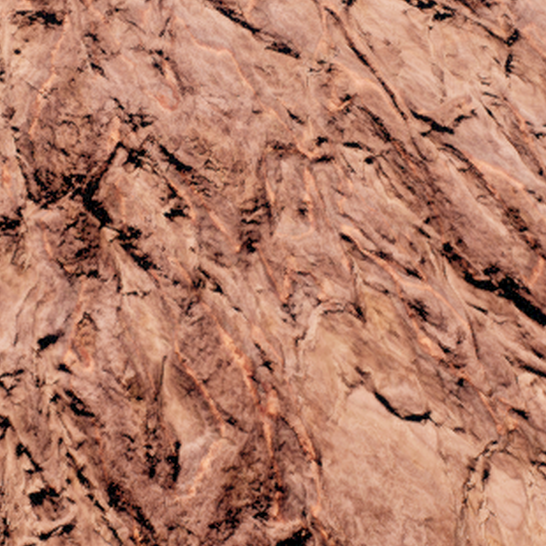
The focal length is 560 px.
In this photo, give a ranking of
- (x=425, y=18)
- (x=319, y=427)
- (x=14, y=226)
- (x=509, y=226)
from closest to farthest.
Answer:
(x=319, y=427) → (x=14, y=226) → (x=509, y=226) → (x=425, y=18)

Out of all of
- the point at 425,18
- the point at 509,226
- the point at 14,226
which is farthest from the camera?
the point at 425,18

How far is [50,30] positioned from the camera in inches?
118

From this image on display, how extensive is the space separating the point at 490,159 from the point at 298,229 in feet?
3.64

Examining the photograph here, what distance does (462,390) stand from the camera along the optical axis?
2592 mm

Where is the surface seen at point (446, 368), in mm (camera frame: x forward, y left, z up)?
(2613, -711, -378)

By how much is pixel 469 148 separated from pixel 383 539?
1.86m

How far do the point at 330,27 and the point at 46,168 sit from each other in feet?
5.85

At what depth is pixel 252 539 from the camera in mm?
2246

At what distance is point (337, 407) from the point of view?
2.48 m

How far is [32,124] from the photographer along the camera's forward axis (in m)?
2.81

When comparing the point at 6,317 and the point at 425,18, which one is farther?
the point at 425,18

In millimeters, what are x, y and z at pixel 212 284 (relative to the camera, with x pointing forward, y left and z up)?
(2597, 289, -38)

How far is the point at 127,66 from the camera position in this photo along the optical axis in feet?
9.64

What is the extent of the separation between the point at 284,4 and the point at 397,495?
2549 millimetres

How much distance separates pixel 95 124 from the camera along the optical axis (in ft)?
9.22

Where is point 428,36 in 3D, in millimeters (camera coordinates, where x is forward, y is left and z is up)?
(3238, -895, 1386)

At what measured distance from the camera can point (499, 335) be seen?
2716mm

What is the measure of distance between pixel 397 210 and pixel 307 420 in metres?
1.09

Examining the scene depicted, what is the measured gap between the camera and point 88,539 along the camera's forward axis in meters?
2.20

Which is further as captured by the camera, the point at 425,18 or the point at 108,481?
the point at 425,18

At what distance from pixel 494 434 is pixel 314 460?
0.75 metres

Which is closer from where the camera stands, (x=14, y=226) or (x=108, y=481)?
(x=108, y=481)
